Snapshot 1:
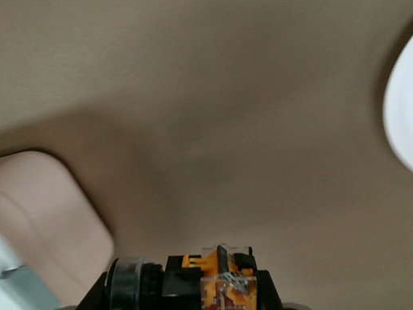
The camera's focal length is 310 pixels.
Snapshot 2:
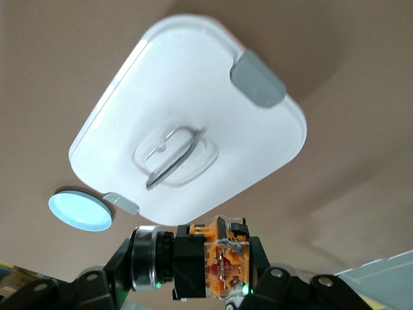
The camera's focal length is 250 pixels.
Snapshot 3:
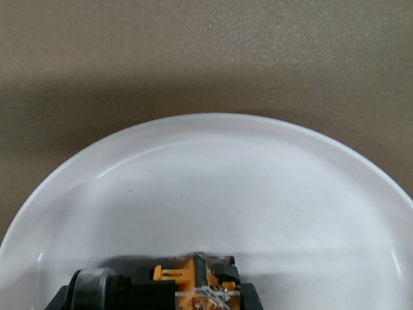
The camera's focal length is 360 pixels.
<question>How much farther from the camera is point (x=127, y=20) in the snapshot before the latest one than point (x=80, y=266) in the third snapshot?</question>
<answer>237 mm</answer>
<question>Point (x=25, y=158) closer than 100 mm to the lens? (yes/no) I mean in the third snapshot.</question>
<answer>no</answer>
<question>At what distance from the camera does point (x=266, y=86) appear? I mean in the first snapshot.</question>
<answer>287 mm</answer>
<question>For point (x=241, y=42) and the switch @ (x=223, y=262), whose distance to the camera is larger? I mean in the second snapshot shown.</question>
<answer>point (x=241, y=42)</answer>
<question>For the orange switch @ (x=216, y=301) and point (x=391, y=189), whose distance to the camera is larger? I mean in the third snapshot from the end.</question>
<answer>point (x=391, y=189)</answer>
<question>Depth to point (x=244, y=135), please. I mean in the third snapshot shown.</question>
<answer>139 mm</answer>
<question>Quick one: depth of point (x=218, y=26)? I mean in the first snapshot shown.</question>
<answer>271 mm</answer>
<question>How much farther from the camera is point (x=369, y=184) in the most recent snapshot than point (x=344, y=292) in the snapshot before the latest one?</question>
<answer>45 mm</answer>
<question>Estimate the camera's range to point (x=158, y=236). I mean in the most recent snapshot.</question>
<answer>151 mm</answer>
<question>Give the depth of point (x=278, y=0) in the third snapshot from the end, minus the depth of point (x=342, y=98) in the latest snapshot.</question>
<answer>106 mm</answer>
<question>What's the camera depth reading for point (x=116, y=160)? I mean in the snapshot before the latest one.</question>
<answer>370 mm</answer>
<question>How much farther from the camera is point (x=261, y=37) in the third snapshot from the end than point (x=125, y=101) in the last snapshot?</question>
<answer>123 mm</answer>
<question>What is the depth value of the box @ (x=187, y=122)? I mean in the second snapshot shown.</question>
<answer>315 mm</answer>
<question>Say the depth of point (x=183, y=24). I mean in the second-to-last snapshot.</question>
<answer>241 mm</answer>
